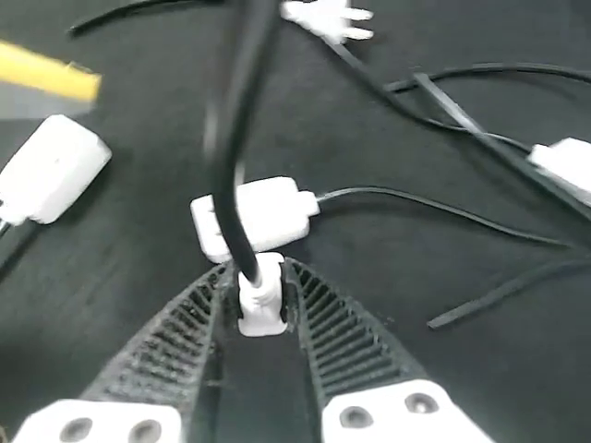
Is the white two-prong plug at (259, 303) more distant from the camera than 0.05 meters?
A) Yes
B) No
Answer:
A
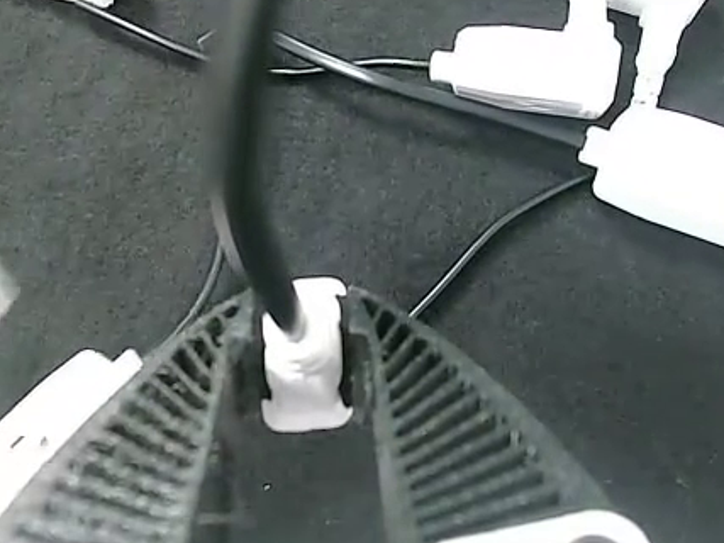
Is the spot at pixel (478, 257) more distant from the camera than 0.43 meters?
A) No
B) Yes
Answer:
A
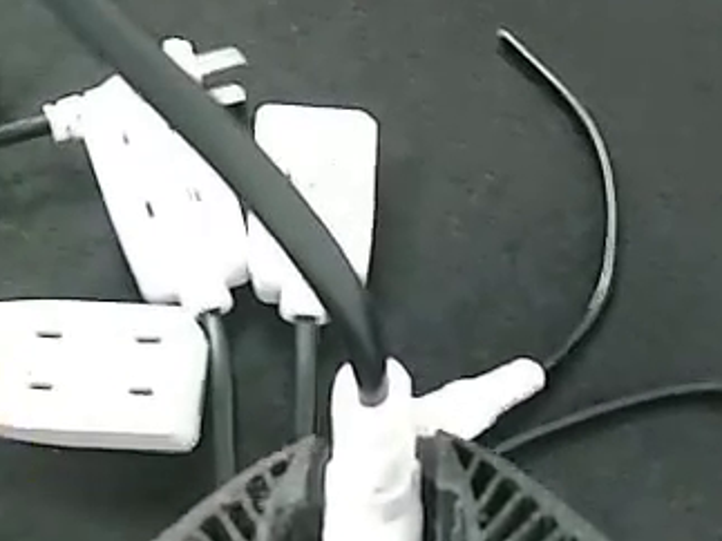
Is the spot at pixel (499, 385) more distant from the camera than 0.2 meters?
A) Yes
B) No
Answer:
A
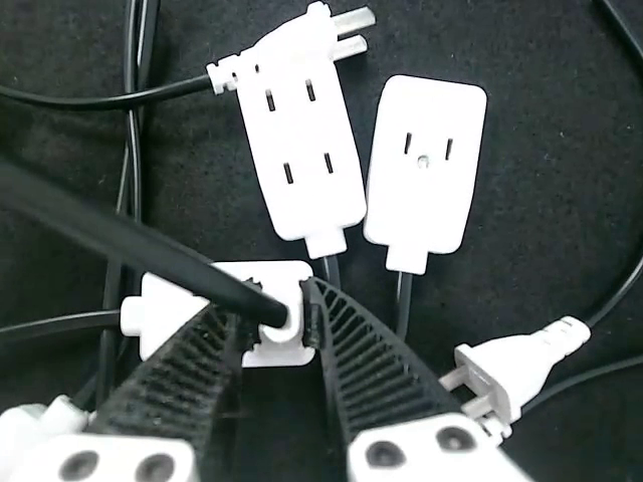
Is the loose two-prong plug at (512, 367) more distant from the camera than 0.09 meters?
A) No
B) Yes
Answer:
B
